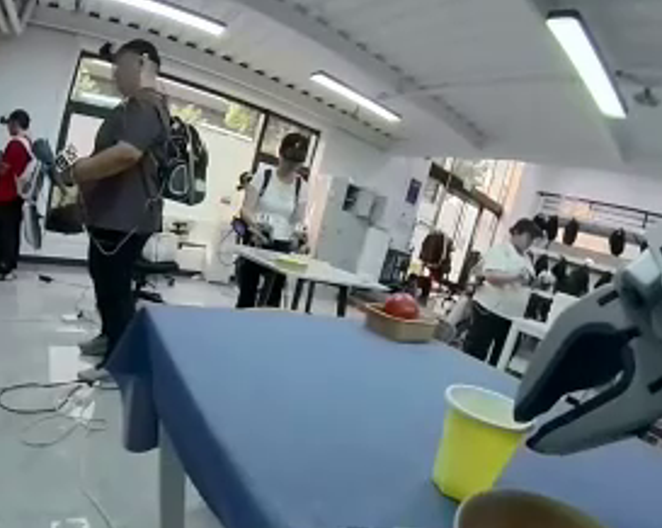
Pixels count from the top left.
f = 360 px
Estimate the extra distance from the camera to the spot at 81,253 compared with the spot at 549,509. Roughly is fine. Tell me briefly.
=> 3.8 metres.
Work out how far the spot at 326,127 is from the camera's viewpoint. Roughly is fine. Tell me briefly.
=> Estimated at 5.6 metres.
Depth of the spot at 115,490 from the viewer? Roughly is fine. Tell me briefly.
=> Estimated at 1.0 metres.
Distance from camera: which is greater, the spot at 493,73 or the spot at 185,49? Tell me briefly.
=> The spot at 185,49 lies farther out.
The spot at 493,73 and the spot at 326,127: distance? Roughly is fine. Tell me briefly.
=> ~2.8 metres
